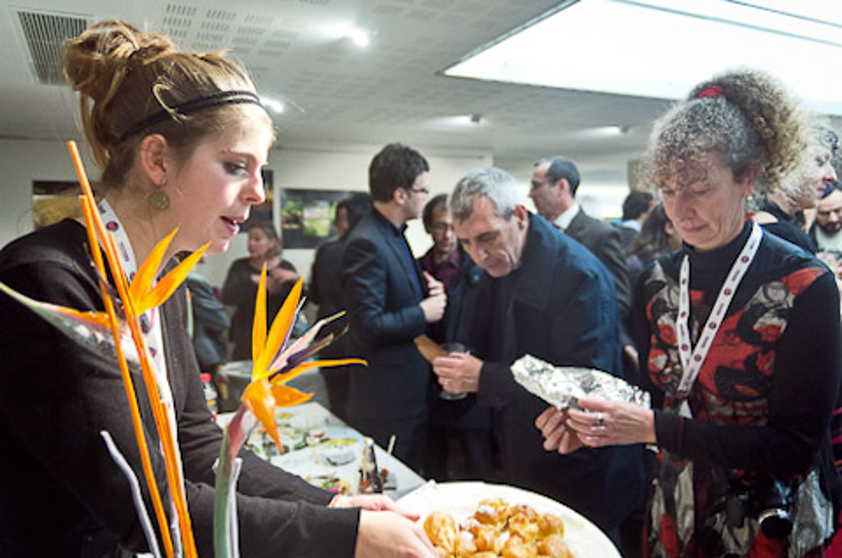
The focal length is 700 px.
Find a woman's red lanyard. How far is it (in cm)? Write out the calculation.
Position in the image: (714, 316)
Opposite edges: (681, 413), (753, 223)
Apparent span = √((753 − 681)² + (413 − 223)²) = 203 px
Physical span ≈ 36.9 cm
Distance = focal length × physical span ÷ apparent span = 700 × 36.9 ÷ 203 = 127.2 cm
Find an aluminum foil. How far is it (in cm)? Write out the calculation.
Position in the image: (572, 383)
Opposite edges: (513, 372), (648, 397)
Apparent span = √((648 − 513)² + (397 − 372)²) = 137 px
Physical span ≈ 25.9 cm
Distance = focal length × physical span ÷ apparent span = 700 × 25.9 ÷ 137 = 132.3 cm
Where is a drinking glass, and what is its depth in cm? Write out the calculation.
Position in the image: (453, 393)
Opposite edges: (451, 400), (455, 343)
Apparent span = √((455 − 451)² + (400 − 343)²) = 57 px
Physical span ≈ 14.3 cm
Distance = focal length × physical span ÷ apparent span = 700 × 14.3 ÷ 57 = 175.6 cm
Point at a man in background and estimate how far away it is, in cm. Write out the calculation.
Position in the image: (542, 327)
Opposite edges: (486, 169), (613, 537)
Apparent span = √((613 − 486)² + (537 − 169)²) = 389 px
Physical span ≈ 89.9 cm
Distance = focal length × physical span ÷ apparent span = 700 × 89.9 ÷ 389 = 161.8 cm
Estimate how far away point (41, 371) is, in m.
0.797
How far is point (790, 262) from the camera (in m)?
1.206
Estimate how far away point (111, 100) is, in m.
0.994
